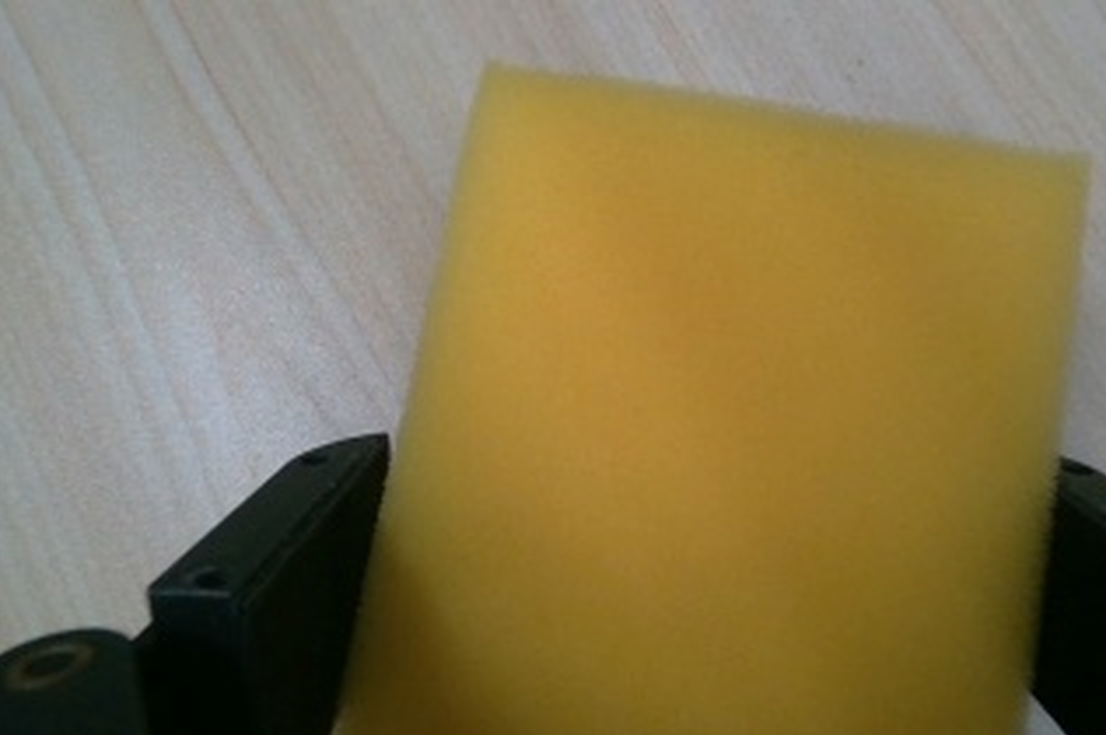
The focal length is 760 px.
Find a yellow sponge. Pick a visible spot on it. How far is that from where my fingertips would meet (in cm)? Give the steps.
Where the fingertips would meet: pixel (664, 463), depth: about 11.2 cm
Yellow sponge: pixel (694, 621), depth: about 7.2 cm
Ahead = object depth - fingertip depth = 7.2 - 11.2 = -4.0 cm
Right of the fingertips: about 0.0 cm
Down from the fingertips: about 1.3 cm
Total distance = sqrt(ahead^2 + right^2 + down^2) = sqrt((-4.0)^2 + 0.0^2 + 1.3^2) = 4.2 cm
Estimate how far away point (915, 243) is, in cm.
7.5
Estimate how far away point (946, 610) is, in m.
0.072
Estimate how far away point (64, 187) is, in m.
0.121
